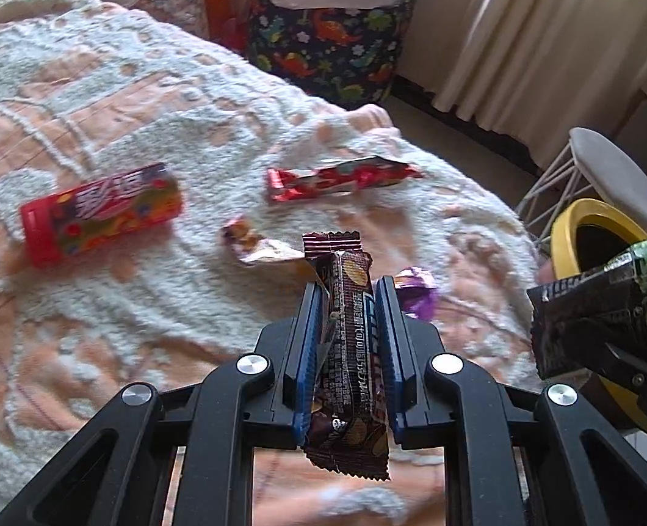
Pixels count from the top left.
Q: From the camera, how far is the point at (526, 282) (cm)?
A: 25.2 centimeters
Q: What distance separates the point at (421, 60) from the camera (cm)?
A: 122.2 centimeters
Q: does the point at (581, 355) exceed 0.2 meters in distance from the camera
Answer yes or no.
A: no
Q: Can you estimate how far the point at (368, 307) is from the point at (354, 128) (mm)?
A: 235 millimeters
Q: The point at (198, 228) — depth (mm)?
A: 210 millimeters
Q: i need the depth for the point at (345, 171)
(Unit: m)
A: 0.247 meters
